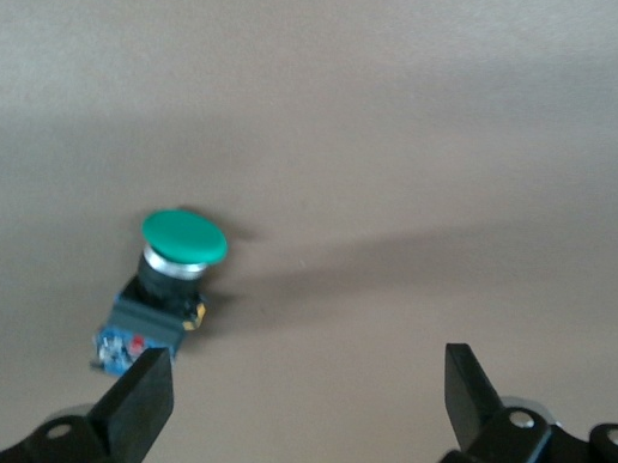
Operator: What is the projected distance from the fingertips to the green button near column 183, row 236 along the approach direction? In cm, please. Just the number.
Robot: 4.8
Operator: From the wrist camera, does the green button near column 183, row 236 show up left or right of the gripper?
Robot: left
